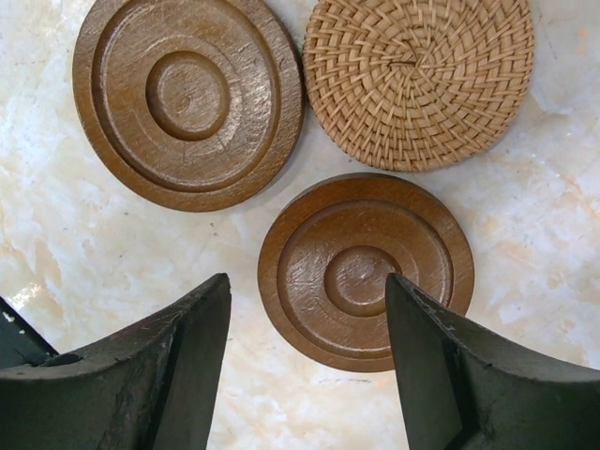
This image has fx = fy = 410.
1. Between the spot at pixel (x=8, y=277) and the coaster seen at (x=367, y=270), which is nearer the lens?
the coaster seen at (x=367, y=270)
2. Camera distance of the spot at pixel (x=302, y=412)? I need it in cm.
about 25.1 centimeters
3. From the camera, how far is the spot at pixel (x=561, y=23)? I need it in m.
about 0.167 meters
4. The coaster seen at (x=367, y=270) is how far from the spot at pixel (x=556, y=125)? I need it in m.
about 0.111 meters
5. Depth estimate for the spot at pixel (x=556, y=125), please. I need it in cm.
about 17.9 centimeters
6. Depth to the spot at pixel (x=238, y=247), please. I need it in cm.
about 22.1 centimeters
